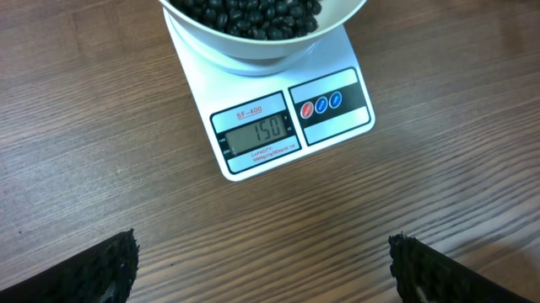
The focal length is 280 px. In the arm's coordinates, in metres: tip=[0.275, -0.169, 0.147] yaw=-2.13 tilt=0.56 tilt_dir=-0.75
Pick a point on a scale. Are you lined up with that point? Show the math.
Scale: pixel (276, 116)
Going straight down, the gripper lands at: (248, 204)
Gap right in the picture ≈ 0.023 m
Gap up in the picture ≈ 0.079 m
Picture right, in the arm's axes = (cos(yaw), sin(yaw)) = (cos(-2.13), sin(-2.13)) = (-0.531, -0.848)
Picture up, in the arm's axes = (-sin(yaw), cos(yaw)) = (0.848, -0.531)
Move = gap right * picture right + gap up * picture up = 0.023 * (-0.531, -0.848) + 0.079 * (0.848, -0.531) = (0.055, -0.061) m
Target = tip + move = (0.275, -0.169) + (0.055, -0.061) = (0.330, -0.230) m
Length of the move = sqrt(0.055^2 + (-0.061)^2) = 0.082 m
Lined up (within 0.02 m)? 0.082 >= 0.02, so no
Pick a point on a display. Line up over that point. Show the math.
Display: pixel (265, 130)
Going straight down, the gripper lands at: (248, 204)
Gap right in the picture ≈ 0.013 m
Gap up in the picture ≈ 0.066 m
Picture right, in the arm's axes = (cos(yaw), sin(yaw)) = (cos(-2.13), sin(-2.13)) = (-0.531, -0.848)
Picture up, in the arm's axes = (-sin(yaw), cos(yaw)) = (0.848, -0.531)
Move = gap right * picture right + gap up * picture up = 0.013 * (-0.531, -0.848) + 0.066 * (0.848, -0.531) = (0.049, -0.046) m
Target = tip + move = (0.275, -0.169) + (0.049, -0.046) = (0.324, -0.215) m
Length of the move = sqrt(0.049^2 + (-0.046)^2) = 0.067 m
Already lined up (within 0.02 m)? 0.067 >= 0.02, so no
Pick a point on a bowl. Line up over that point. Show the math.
Bowl: pixel (240, 47)
Going straight down, the gripper lands at: (248, 204)
Gap right in the picture ≈ -0.011 m
Gap up in the picture ≈ 0.105 m
Picture right, in the arm's axes = (cos(yaw), sin(yaw)) = (cos(-2.13), sin(-2.13)) = (-0.531, -0.848)
Picture up, in the arm's axes = (-sin(yaw), cos(yaw)) = (0.848, -0.531)
Move = gap right * picture right + gap up * picture up = -0.011 * (-0.531, -0.848) + 0.105 * (0.848, -0.531) = (0.095, -0.046) m
Target = tip + move = (0.275, -0.169) + (0.095, -0.046) = (0.370, -0.215) m
Length of the move = sqrt(0.095^2 + (-0.046)^2) = 0.106 m
Already lined up (within 0.02 m)? 0.106 >= 0.02, so no
